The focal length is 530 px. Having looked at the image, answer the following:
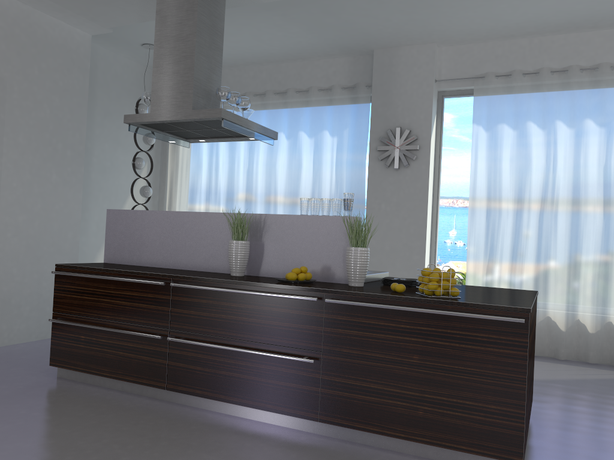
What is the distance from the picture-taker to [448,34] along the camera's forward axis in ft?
19.5

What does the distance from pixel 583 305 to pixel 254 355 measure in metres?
3.94

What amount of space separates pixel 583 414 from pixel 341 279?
199 centimetres

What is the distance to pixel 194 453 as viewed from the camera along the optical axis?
8.99 feet

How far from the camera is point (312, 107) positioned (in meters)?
6.88

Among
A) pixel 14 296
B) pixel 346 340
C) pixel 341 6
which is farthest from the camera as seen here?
pixel 341 6

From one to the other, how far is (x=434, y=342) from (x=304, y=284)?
0.87 meters

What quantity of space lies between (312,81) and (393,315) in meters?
4.81

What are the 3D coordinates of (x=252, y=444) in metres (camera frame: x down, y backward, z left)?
(1.17, -2.90, 0.30)

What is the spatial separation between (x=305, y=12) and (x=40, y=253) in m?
3.63

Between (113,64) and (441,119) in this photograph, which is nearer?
(441,119)

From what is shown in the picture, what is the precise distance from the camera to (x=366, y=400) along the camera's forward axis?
9.60 feet

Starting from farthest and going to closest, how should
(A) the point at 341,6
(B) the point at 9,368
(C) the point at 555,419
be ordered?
(A) the point at 341,6 > (B) the point at 9,368 > (C) the point at 555,419

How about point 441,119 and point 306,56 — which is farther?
point 306,56

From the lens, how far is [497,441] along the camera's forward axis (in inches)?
104

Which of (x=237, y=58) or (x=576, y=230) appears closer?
(x=576, y=230)

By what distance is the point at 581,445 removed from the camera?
3.14 m

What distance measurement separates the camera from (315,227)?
361cm

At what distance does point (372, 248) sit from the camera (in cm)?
643

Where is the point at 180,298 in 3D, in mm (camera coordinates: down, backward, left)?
(450, -3482, 827)

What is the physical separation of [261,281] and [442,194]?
3682 millimetres

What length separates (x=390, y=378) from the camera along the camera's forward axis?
9.43 ft

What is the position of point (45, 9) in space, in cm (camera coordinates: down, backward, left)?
(-211, -507, 249)
